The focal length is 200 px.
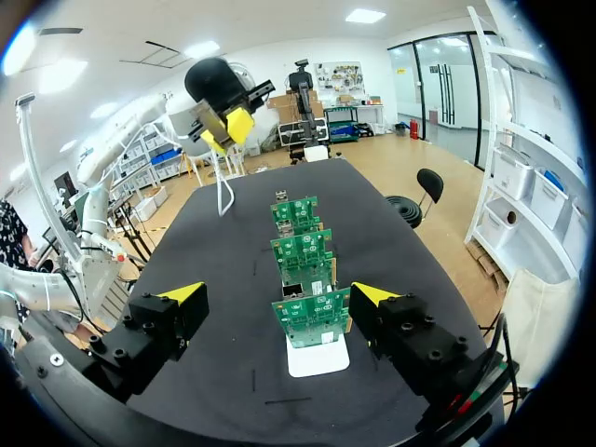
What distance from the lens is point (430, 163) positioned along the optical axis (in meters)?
2.237

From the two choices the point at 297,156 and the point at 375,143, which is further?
the point at 375,143

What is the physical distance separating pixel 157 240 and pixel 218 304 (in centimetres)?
222.1

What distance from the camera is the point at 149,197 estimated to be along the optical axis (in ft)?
9.182

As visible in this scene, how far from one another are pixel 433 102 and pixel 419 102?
362mm

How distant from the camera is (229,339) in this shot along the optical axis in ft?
0.829

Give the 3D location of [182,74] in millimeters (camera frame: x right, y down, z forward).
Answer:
(-2215, -3073, 2977)

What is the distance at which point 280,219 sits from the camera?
0.280m

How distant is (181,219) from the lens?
62.1cm

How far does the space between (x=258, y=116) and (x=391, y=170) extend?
2.717m

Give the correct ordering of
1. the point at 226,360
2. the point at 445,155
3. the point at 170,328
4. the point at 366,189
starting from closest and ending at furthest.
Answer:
the point at 170,328 → the point at 226,360 → the point at 366,189 → the point at 445,155

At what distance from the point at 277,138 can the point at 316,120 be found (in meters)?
0.876

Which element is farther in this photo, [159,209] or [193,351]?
[159,209]

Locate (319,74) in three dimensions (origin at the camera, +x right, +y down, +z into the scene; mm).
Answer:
(704, -2947, 3219)

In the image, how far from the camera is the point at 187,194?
299.2 centimetres

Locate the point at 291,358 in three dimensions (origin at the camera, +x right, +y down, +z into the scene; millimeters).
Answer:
(7, 189, 214)

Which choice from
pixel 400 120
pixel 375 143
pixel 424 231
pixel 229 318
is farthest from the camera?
pixel 400 120

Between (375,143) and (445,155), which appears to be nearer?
(445,155)

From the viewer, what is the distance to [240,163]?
2809 millimetres

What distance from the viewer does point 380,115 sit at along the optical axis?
364.5cm

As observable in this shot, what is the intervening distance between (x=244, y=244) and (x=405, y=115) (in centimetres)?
489.0

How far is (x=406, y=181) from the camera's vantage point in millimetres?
1956

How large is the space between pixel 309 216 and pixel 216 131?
0.174 metres
